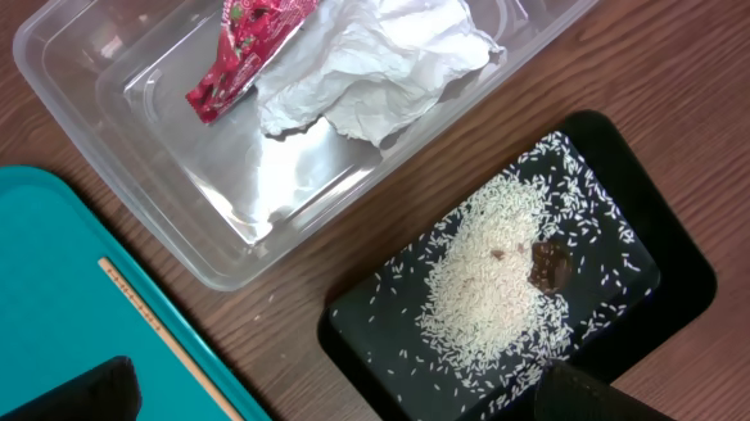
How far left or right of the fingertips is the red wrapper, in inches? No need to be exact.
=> left 2 inches
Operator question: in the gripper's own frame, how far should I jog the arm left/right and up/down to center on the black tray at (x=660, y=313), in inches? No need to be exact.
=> right 11 inches, down 5 inches
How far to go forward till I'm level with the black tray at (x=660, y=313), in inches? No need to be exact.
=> 8 inches
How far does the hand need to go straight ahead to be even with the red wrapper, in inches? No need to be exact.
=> 10 inches
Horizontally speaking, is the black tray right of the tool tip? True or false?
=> true
